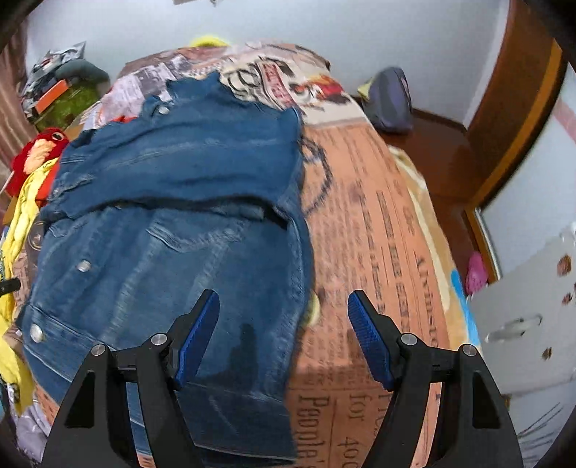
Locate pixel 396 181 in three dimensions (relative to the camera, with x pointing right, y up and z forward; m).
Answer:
(0.146, 0.071, 0.271)

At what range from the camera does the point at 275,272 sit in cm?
19.3

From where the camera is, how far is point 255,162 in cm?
26.3

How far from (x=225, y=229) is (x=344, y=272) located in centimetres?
12.6

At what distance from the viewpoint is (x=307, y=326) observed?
18.5 cm

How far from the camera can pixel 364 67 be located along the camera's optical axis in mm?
1158

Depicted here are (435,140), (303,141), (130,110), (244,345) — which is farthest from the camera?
(435,140)

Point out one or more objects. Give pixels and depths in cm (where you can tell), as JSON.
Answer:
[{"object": "bedspread", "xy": [372, 230], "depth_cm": 23.5}, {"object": "grey bag", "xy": [393, 99], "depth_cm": 111.0}, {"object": "red plush toy", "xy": [37, 150]}]

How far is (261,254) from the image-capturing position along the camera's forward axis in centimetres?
20.4

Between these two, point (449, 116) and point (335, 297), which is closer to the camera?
point (335, 297)

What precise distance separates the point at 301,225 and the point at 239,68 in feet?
1.654

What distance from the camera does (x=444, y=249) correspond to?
0.252 meters

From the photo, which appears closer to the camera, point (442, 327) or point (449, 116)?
point (442, 327)

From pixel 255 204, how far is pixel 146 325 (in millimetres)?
157

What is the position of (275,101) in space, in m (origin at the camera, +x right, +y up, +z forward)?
(-0.025, 0.283, 0.424)

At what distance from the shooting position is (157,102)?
32.0 cm

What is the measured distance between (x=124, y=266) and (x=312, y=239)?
0.641 feet

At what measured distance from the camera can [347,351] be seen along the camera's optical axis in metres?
0.166
